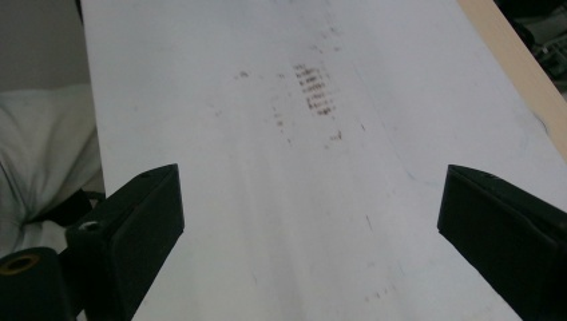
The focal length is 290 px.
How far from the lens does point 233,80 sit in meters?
0.33

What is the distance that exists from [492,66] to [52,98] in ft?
2.06

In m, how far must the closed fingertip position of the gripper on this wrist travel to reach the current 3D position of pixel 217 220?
0.19

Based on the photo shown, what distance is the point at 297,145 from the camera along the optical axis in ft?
1.03

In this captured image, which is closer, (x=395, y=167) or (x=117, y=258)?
(x=117, y=258)

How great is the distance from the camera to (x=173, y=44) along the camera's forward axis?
13.42 inches

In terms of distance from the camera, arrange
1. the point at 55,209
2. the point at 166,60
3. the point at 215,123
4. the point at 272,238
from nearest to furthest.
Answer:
the point at 272,238, the point at 215,123, the point at 166,60, the point at 55,209

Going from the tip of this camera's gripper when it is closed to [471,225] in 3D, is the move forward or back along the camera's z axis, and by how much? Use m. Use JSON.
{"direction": "back", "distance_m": 0.032}

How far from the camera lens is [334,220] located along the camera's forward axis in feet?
0.95

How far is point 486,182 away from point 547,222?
0.02 m

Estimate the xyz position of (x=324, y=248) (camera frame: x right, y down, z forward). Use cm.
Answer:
(4.0, 8.5, 27.9)

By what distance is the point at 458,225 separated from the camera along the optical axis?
86 millimetres

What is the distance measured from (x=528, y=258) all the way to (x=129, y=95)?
34.5cm

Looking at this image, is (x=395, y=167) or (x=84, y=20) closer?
(x=395, y=167)

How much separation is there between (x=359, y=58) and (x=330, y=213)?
0.20 m

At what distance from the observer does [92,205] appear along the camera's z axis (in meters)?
0.49

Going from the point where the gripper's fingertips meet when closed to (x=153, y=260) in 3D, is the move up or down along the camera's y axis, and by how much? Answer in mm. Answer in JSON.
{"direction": "down", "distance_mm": 20}

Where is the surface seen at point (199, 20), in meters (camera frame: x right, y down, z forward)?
(-0.103, -0.172, 0.357)

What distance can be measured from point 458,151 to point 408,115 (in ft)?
0.23

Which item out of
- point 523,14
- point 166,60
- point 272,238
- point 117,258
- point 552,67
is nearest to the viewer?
point 117,258

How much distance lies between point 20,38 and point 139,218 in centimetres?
143.8

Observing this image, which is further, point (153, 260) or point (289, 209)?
point (289, 209)

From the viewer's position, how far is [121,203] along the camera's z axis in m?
0.07

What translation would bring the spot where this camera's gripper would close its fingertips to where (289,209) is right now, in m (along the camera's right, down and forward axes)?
(-0.002, 0.042, 0.176)

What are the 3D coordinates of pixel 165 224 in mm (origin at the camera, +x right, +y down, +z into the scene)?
(-33, 18, 82)

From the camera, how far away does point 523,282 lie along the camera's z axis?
65 millimetres

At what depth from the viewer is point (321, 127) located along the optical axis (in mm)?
325
